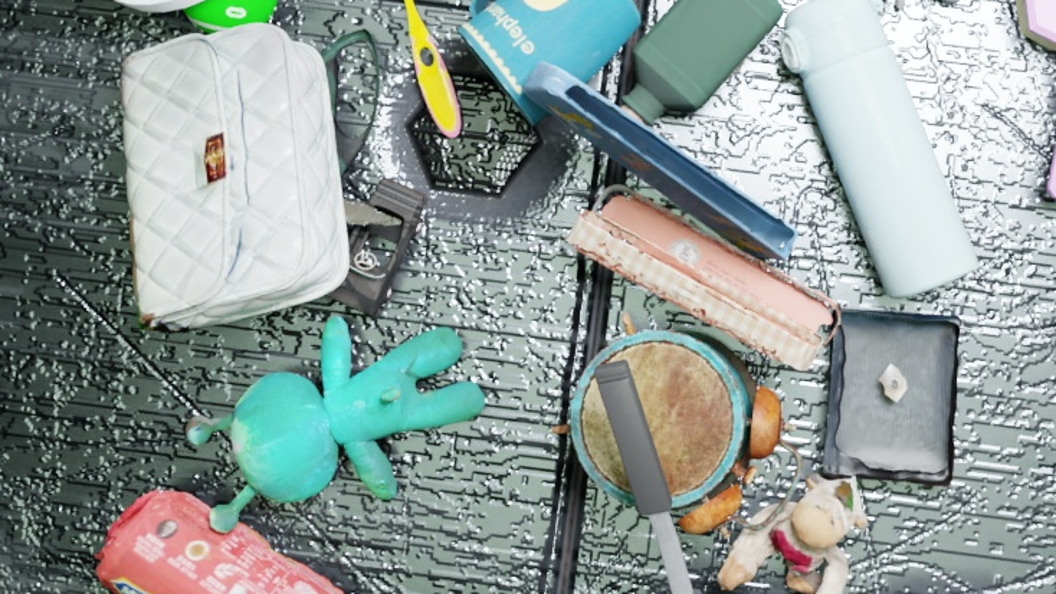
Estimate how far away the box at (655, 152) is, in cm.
85.8
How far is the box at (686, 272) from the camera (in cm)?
88.3
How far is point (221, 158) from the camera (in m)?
0.836
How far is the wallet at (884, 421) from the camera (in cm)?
89.8
